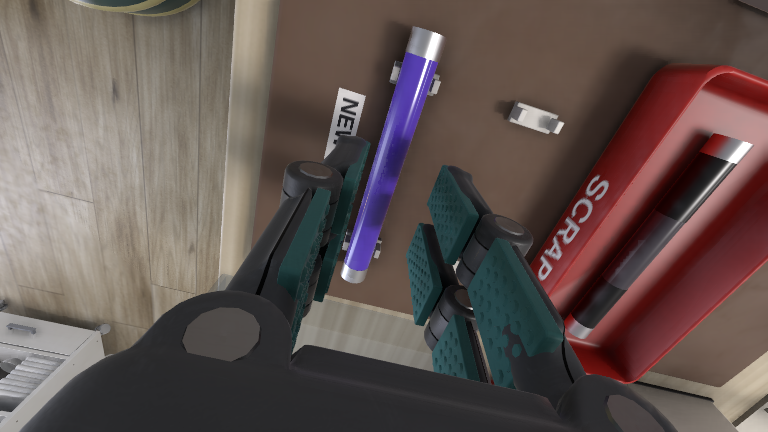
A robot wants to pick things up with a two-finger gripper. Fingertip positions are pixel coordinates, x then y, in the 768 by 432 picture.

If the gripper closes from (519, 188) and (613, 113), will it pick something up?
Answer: No

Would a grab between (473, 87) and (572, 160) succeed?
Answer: Yes

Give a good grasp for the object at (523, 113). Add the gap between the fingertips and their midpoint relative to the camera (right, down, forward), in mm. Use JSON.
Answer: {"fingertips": [[488, 158], [582, 72]], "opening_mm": 58, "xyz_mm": [77, -51, 162]}

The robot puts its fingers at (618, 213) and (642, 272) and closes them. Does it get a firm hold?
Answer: Yes

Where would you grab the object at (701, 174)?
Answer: [[564, 266], [644, 289]]

